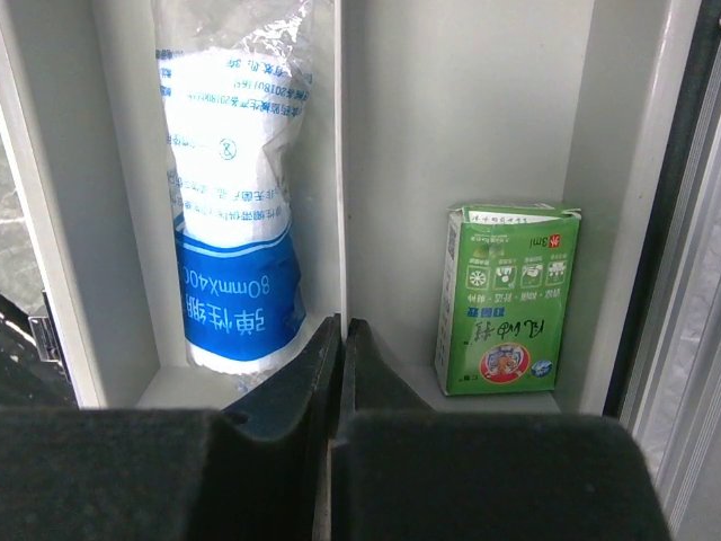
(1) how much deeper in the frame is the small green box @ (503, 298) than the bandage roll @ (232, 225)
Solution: 2.1 cm
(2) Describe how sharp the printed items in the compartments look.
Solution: They are fairly sharp, with most of the larger printing clear.
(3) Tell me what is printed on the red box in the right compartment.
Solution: The box there is green, not red.
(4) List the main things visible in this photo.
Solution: A wrapped bandage roll, a small green box, a divided container and dark gripper jaws.
